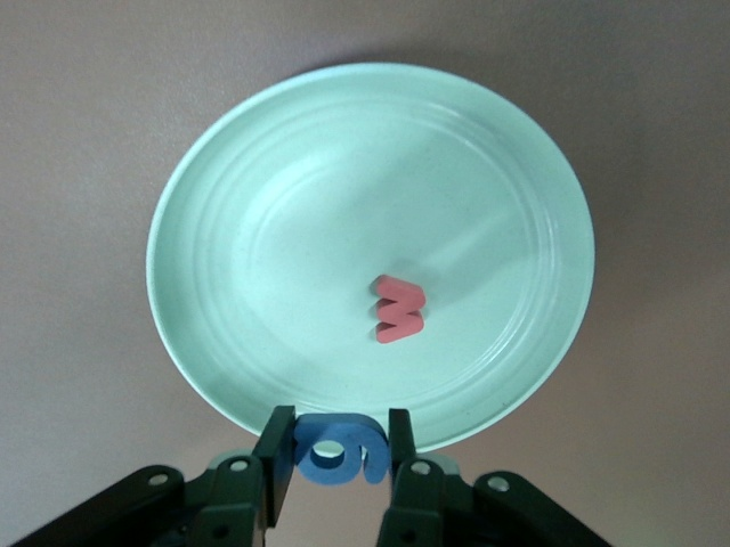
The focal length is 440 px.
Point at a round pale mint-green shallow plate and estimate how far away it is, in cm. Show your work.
Position in the image: (354, 173)
Edge pixels: (150, 231), (592, 274)
Apparent size = √((592 − 150)² + (274 − 231)²) = 444 px
Real size ≈ 19.2 cm
Distance = focal length × real size ÷ apparent size = 440 × 19.2 ÷ 444 = 19.0 cm
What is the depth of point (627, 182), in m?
0.209
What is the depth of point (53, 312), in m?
0.225
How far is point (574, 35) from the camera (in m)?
0.179
